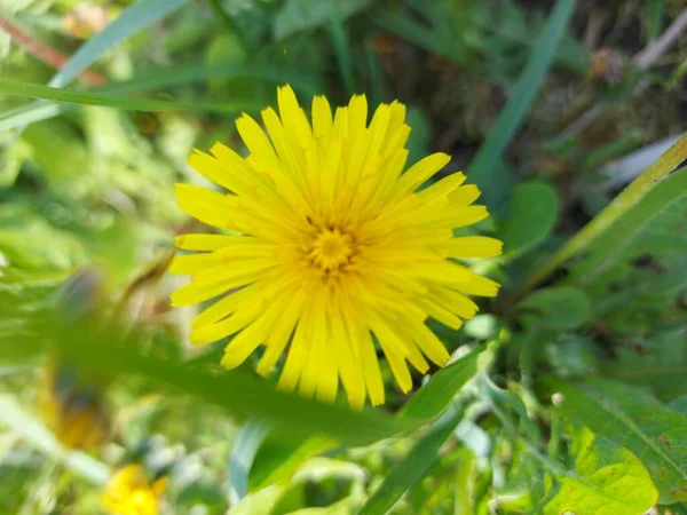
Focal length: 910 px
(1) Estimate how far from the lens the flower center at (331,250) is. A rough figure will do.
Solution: 12cm
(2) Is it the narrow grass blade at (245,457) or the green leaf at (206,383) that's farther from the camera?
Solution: the narrow grass blade
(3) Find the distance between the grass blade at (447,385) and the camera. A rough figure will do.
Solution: 12cm
